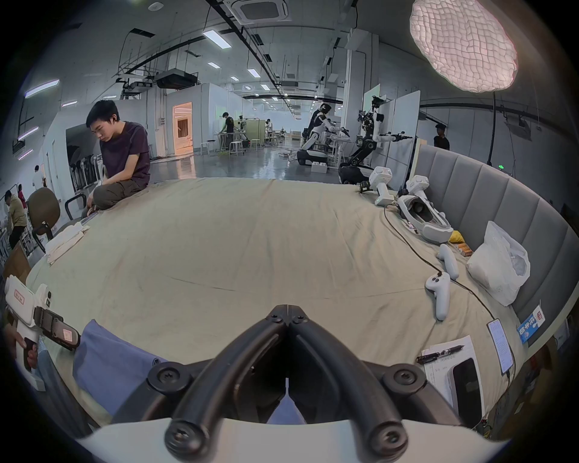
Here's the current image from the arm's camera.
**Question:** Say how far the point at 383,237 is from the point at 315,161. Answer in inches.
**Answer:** 136.6in

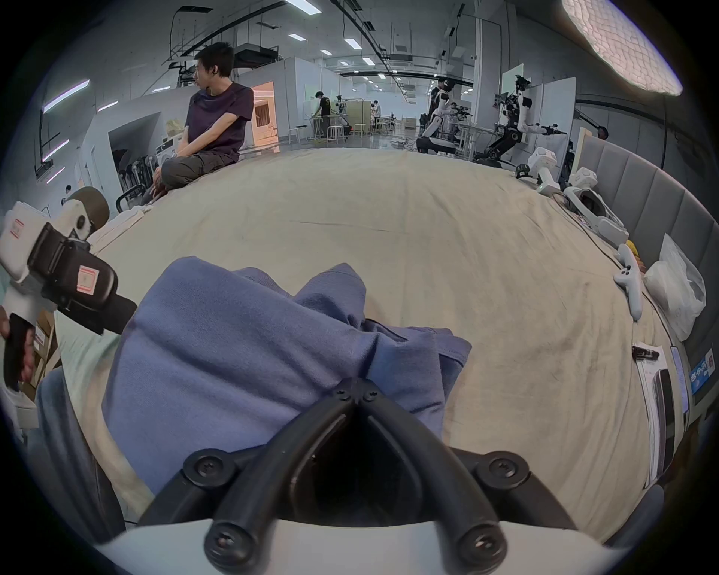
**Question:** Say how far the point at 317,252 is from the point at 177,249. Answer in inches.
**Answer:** 9.3in

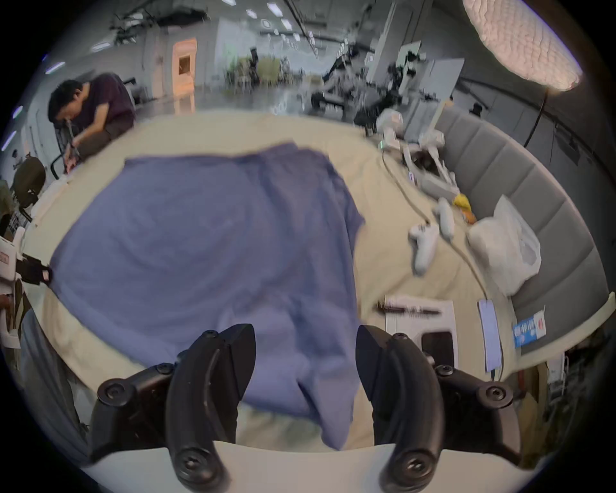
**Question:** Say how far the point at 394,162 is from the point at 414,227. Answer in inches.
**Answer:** 14.4in

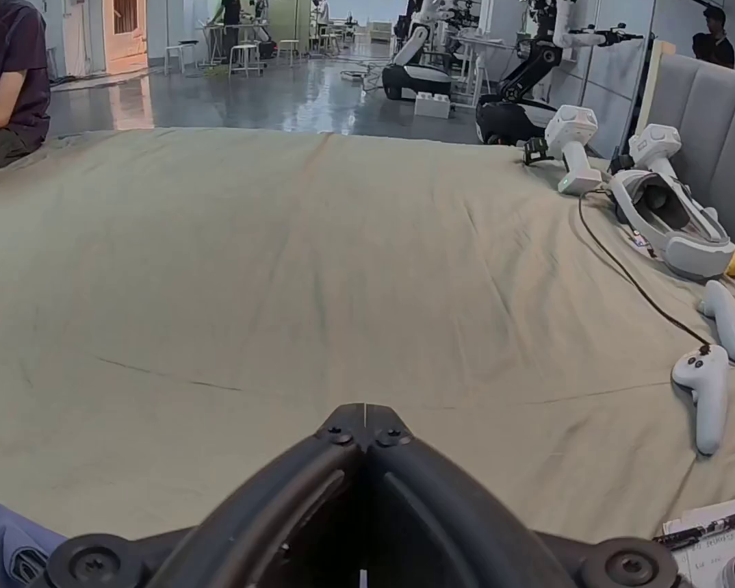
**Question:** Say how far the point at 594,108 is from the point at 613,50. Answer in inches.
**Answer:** 20.7in

